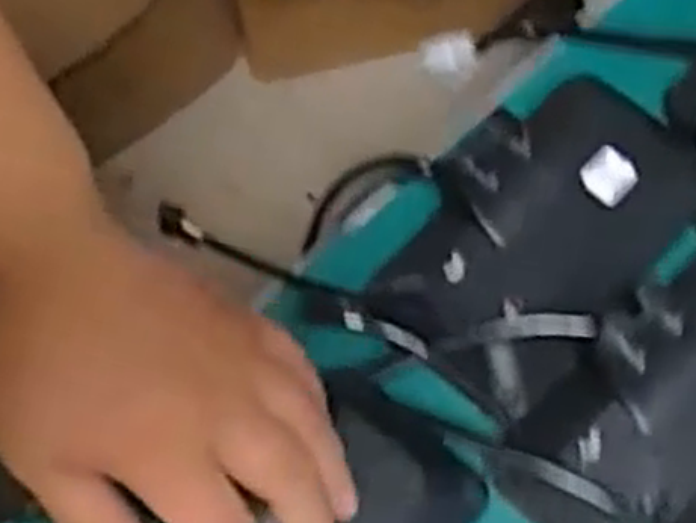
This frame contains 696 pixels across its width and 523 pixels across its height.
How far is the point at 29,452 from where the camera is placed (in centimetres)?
40.2

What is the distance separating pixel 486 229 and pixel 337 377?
0.301 feet

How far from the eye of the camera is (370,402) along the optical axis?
1.651 feet

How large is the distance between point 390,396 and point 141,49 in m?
0.885

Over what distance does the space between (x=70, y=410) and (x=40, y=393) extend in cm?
1.1

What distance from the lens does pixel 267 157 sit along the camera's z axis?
1.548m

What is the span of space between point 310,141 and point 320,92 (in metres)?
0.063

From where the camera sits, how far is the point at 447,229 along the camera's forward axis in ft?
1.782

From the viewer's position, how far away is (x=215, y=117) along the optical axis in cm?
156.4

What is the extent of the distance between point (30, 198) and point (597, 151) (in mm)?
261

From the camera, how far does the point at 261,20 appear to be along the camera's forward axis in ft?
4.896

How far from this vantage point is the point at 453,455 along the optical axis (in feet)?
1.639

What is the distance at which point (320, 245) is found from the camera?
56.9 centimetres

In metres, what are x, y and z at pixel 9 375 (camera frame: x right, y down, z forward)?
(-0.109, 0.037, 0.394)

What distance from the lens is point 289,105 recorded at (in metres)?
1.550

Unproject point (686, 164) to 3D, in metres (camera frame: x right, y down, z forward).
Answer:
(0.154, -0.044, 0.540)

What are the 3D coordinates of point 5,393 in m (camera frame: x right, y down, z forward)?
(-0.111, 0.043, 0.396)

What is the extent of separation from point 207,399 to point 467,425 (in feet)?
0.455
